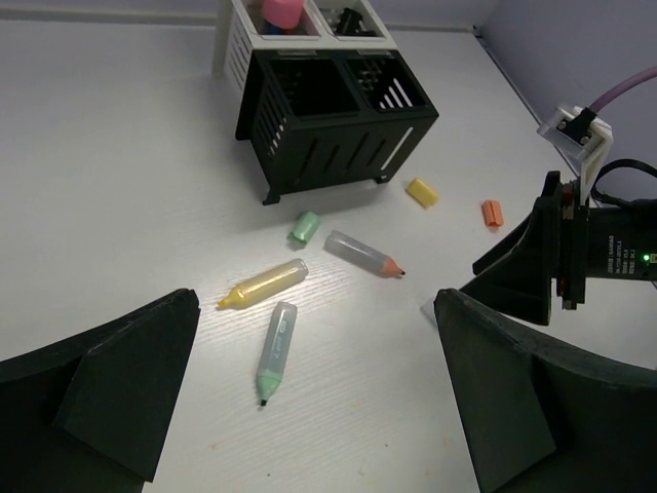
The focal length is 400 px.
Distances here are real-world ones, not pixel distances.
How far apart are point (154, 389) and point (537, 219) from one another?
270 millimetres

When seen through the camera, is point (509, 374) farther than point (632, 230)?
No

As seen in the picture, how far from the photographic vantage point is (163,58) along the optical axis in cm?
51.6

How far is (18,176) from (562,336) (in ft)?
2.172

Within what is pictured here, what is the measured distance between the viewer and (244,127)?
1.578 ft

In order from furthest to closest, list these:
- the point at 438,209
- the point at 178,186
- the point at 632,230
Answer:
the point at 438,209, the point at 178,186, the point at 632,230

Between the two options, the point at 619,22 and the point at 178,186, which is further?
the point at 619,22

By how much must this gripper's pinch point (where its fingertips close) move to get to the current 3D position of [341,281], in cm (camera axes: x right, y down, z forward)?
(1.7, 1.8, 31.1)

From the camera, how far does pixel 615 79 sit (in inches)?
27.10

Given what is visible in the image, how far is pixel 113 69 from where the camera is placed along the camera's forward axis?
482 millimetres

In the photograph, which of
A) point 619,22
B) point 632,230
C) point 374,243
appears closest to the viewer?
point 632,230

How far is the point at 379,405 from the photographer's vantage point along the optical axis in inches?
16.19

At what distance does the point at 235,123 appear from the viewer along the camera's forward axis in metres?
0.509

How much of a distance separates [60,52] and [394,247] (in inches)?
18.14

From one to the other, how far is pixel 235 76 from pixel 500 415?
1.607ft

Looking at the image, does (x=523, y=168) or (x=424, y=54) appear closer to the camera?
(x=523, y=168)

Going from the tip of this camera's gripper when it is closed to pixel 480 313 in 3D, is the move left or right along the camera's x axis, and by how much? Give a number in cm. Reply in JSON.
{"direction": "right", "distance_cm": 4.8}

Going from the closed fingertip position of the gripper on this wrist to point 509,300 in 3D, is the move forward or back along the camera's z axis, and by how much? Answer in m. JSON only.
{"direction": "forward", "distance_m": 0.178}

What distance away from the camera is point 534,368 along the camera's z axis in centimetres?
7.9

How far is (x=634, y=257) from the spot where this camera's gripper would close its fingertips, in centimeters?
26.0

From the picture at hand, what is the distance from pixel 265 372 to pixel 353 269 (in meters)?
0.160

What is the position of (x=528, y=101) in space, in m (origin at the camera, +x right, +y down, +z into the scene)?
(0.395, -0.303, 0.800)

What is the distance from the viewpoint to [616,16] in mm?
668

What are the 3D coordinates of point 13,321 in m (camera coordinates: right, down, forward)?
(-0.267, 0.059, 0.334)

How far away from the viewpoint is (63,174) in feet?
1.322

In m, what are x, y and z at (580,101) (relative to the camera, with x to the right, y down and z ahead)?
(0.466, -0.282, 0.744)

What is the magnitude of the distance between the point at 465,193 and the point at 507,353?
0.546 metres
